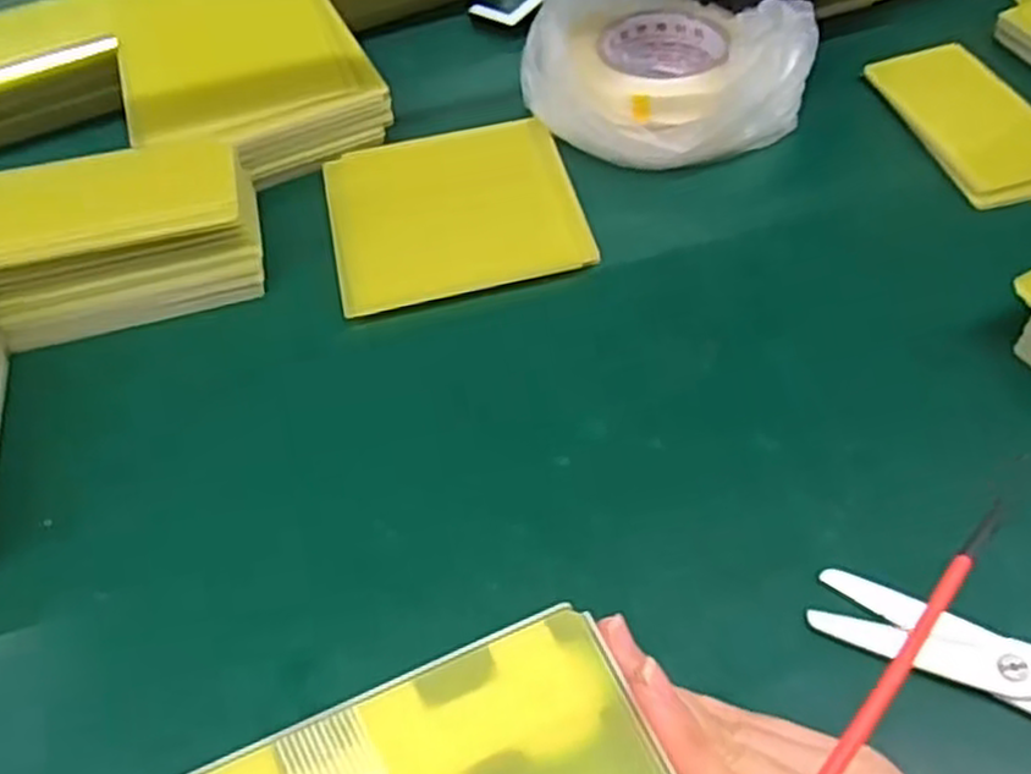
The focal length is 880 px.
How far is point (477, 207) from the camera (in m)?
0.53
